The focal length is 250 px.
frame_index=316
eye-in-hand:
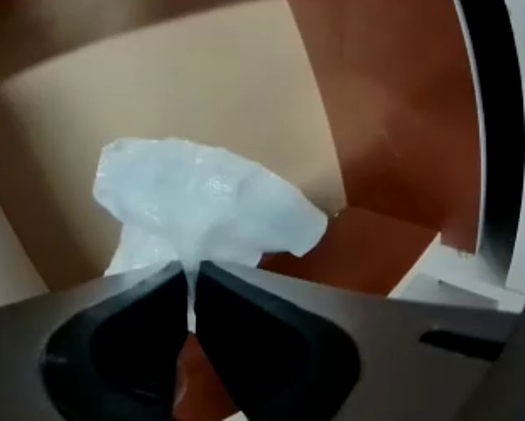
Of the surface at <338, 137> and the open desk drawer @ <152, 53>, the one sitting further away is the surface at <338, 137>.
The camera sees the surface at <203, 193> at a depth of 102 mm.
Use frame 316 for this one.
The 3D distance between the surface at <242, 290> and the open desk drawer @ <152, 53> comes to 156 mm.
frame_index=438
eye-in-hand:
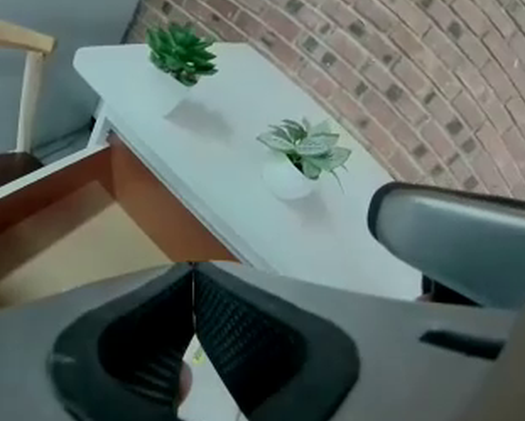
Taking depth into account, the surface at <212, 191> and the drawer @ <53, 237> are 284 mm apart.
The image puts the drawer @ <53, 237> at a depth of 309 mm.
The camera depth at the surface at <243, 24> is 632 mm.
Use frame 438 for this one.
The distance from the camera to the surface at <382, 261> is 395 mm.
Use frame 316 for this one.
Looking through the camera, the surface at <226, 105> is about 179 mm away.
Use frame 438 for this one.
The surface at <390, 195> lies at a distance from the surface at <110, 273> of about 387 mm.
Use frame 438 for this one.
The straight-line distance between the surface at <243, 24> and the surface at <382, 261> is 696 mm.
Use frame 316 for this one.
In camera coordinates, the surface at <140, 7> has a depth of 124 mm.
